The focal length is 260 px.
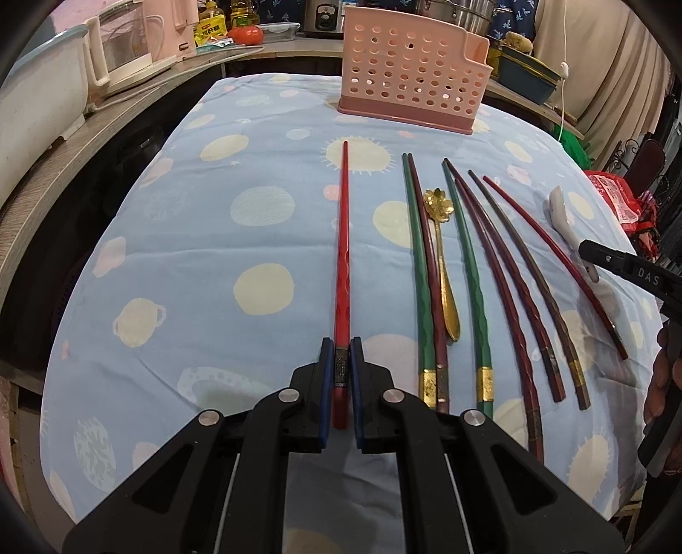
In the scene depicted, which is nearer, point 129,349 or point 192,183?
point 129,349

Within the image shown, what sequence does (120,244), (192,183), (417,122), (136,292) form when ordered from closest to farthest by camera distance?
(136,292) < (120,244) < (192,183) < (417,122)

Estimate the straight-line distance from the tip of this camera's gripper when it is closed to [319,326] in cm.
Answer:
1.5

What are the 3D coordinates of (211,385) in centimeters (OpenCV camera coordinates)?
(-6.6, 5.5, 11.3)

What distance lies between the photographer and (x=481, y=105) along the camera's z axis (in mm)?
385

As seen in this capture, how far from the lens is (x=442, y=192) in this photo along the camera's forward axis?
18.9 centimetres

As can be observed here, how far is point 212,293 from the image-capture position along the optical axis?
0.462 ft

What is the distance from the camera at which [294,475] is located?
9.4 centimetres

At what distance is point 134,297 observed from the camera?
13.4 centimetres

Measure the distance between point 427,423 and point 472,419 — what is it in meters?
0.01

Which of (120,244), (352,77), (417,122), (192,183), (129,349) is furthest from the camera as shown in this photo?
(417,122)

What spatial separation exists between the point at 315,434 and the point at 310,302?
85mm

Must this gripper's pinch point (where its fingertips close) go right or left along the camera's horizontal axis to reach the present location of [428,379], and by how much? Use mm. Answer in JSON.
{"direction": "right", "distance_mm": 44}

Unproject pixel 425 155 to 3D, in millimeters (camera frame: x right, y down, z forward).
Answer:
(85, -123, 237)

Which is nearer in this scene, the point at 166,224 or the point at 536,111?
the point at 166,224

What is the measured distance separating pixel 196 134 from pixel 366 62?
0.716 feet

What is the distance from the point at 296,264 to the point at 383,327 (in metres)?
0.06

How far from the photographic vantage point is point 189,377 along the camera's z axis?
0.372 feet

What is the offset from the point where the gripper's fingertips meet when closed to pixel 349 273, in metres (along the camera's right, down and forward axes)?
(0.005, -0.037, 0.024)

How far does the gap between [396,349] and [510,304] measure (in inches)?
3.35

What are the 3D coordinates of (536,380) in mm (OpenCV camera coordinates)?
(121, 65, 121)

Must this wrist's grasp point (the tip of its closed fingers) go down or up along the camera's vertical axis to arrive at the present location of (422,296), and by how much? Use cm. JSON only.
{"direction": "up", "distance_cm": 2.3}

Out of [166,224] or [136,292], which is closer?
[136,292]

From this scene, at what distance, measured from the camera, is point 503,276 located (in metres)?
0.16

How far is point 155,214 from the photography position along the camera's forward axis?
6.86 inches

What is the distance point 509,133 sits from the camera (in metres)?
0.32

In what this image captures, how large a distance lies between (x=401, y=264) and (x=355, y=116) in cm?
22.2
